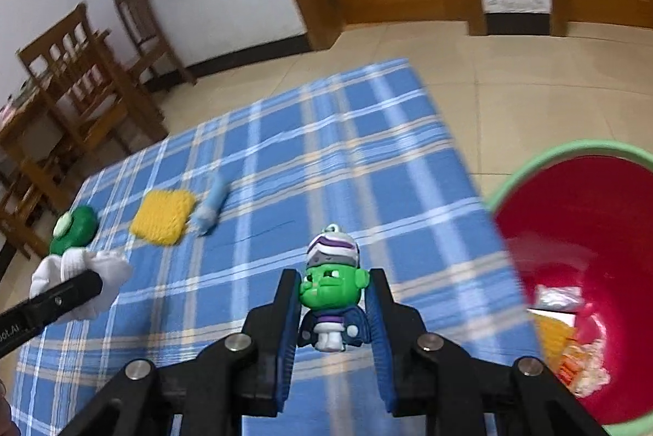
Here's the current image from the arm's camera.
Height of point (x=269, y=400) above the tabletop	12.1 cm
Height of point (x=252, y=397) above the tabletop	12.2 cm
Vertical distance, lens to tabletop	19.1 cm
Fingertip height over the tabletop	7.7 cm
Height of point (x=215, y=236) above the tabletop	0.0 cm
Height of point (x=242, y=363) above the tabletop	12.1 cm
